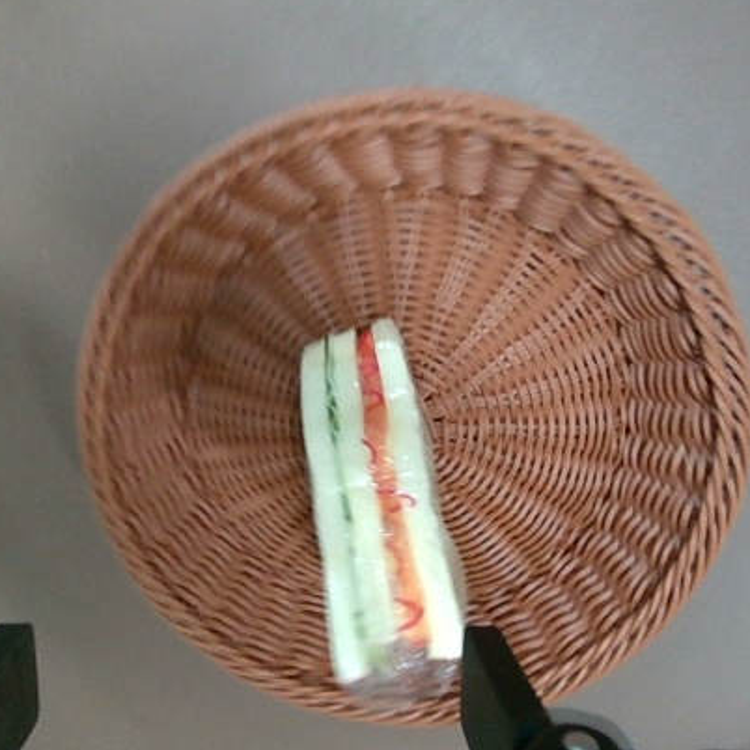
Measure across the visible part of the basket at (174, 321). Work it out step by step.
Real size: about 29.2 cm
Opposite edges: (92, 485), (742, 331)
Apparent size = sqrt((742 - 92)^2 + (485 - 331)^2) = 668 px
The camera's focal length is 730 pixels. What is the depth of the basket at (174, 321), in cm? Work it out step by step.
Depth = focal length * real size / apparent size = 730 * 29.2 / 668 = 31.9 cm
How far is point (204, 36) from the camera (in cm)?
33.0
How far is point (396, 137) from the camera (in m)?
0.299
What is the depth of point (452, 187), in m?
0.323
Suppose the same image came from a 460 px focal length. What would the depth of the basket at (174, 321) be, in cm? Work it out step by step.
Depth = focal length * real size / apparent size = 460 * 29.2 / 668 = 20.1 cm
